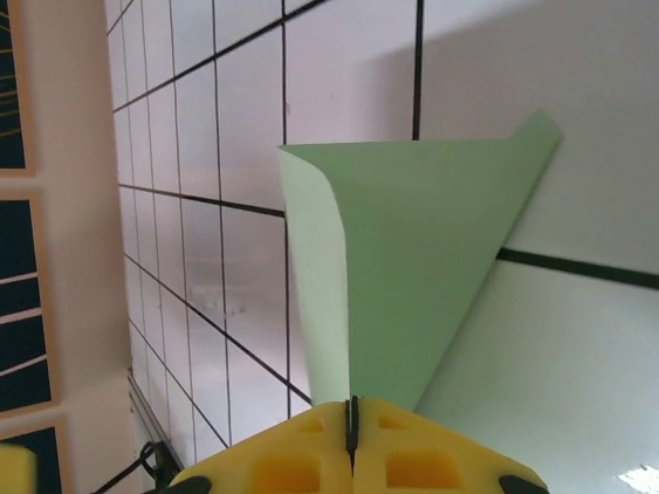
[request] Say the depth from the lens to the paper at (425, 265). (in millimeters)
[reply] 123 millimeters
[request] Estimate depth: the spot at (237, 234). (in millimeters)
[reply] 318 millimeters
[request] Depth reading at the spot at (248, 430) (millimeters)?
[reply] 332 millimeters
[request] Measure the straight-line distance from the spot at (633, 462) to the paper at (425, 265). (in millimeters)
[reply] 73 millimeters
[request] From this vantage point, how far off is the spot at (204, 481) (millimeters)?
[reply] 63 millimeters
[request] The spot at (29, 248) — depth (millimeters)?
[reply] 662 millimeters
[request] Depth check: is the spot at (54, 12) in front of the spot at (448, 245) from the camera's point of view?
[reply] no
